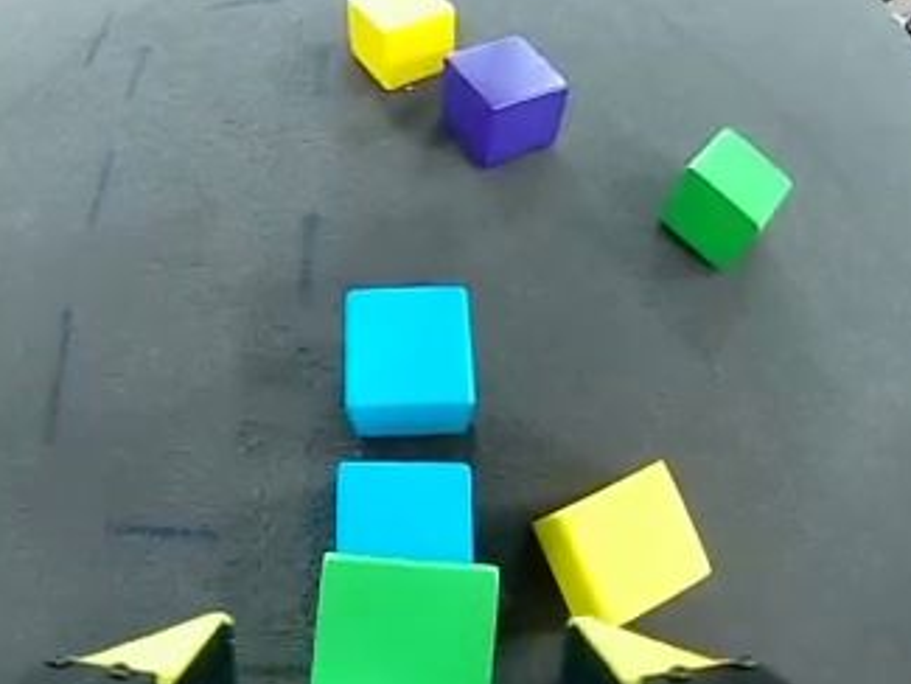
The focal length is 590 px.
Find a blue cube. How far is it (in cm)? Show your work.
Location: (410, 349)
Endpoints: (346, 361), (472, 361)
Size in pixels = 472 − 346 = 126 px
Physical size ≈ 3.0 cm
Distance = focal length × physical size / size in pixels = 590 × 3.0 / 126 = 14.0 cm
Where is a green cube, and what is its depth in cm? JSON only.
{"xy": [405, 629], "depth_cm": 9.4}
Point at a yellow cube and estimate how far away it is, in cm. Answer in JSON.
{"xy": [623, 548], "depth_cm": 12.5}
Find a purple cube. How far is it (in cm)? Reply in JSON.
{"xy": [503, 91], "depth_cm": 16.3}
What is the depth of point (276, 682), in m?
0.146
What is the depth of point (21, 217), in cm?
19.3
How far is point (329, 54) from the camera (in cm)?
21.0
